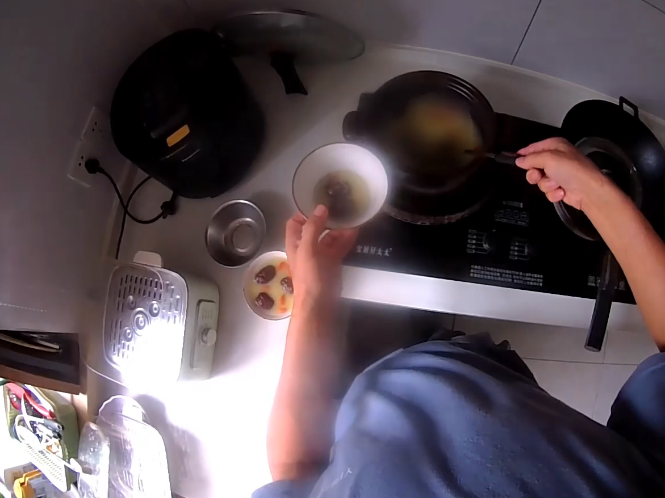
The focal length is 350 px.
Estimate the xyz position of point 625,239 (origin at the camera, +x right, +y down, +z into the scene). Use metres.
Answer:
(0.325, -0.014, 0.291)

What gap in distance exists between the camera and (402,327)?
4.199 feet

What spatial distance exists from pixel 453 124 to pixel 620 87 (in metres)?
0.630

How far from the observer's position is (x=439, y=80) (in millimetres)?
534

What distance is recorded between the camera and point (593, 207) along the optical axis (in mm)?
320

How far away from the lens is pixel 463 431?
25.2 centimetres

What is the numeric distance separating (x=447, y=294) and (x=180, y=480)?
83.5cm

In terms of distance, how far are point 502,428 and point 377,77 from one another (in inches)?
28.99

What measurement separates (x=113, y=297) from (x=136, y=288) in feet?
0.241

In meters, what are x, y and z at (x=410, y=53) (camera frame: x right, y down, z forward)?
(0.162, -0.447, 0.691)

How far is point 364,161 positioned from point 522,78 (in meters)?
0.540

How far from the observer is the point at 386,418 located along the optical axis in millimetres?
346

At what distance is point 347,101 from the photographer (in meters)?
0.779

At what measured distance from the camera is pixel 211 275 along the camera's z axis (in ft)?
2.336

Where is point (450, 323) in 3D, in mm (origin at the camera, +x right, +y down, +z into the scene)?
(496, 318, 1407)

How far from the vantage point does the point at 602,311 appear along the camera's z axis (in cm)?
43.7

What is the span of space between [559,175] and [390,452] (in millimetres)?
360

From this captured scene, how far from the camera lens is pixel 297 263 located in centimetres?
42.2
